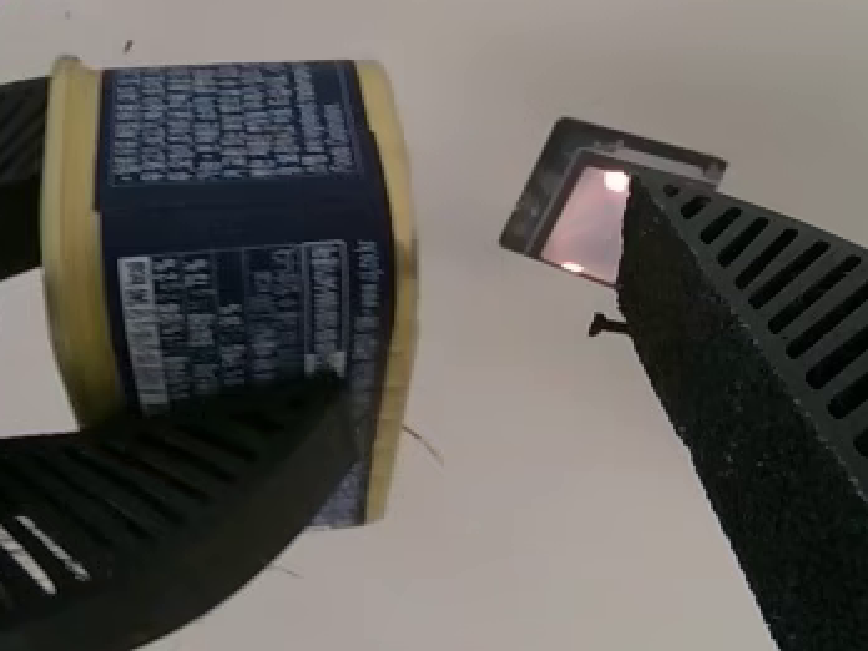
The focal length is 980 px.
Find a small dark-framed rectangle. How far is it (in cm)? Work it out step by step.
Position in the image: (567, 218)
Edges: (586, 275), (637, 135)
Size in the image = √((637 - 586)² + (275 - 135)²) = 149 px
Real size ≈ 5.2 cm
Depth = focal length × real size / size in the image = 980 × 5.2 / 149 = 34.2 cm
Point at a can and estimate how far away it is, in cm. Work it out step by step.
Position in the image: (228, 208)
Edges: (45, 290), (414, 293)
Size in the image = √((414 - 45)² + (293 - 290)²) = 369 px
Real size ≈ 4.8 cm
Depth = focal length × real size / size in the image = 980 × 4.8 / 369 = 12.7 cm
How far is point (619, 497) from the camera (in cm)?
28.5
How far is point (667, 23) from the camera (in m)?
0.339
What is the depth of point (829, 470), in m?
0.074
